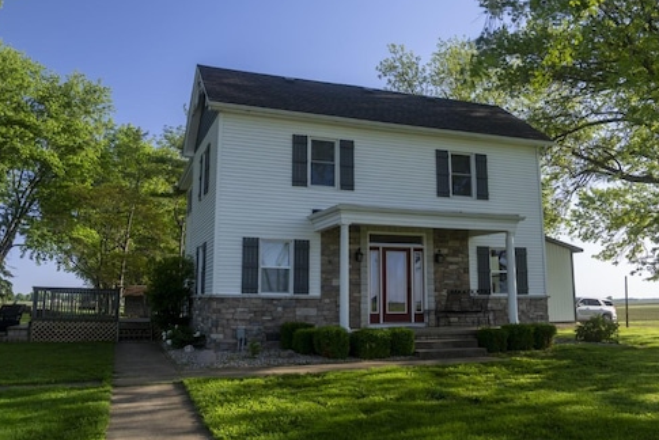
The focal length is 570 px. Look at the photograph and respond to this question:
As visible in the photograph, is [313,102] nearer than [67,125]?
Yes

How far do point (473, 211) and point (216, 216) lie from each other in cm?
697

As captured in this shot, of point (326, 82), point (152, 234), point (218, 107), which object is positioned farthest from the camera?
point (152, 234)

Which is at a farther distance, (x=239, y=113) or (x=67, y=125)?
(x=67, y=125)

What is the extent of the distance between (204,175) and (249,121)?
273 centimetres

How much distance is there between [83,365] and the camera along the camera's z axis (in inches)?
416

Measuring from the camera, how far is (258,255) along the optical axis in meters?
13.3

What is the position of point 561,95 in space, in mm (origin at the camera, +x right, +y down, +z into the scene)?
(8461, -4532, 20489)

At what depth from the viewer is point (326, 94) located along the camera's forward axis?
647 inches

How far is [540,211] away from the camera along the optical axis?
16.3m

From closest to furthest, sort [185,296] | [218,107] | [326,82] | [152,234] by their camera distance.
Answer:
[218,107] < [185,296] < [326,82] < [152,234]

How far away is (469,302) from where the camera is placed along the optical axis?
14621 millimetres

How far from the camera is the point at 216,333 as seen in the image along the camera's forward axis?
12779mm

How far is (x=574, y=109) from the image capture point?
21028 millimetres

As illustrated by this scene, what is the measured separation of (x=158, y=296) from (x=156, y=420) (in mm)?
9115

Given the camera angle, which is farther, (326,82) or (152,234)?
(152,234)

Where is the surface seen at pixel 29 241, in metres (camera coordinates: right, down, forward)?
(-15.75, 1.09, 30.11)

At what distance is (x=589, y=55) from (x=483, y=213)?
499 cm

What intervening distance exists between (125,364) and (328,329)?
12.9ft

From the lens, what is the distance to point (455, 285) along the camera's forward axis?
15.1m

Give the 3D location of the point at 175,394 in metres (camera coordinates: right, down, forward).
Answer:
(-2.13, 2.42, 8.03)

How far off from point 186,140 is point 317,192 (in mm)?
6188

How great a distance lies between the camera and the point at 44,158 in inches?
1066
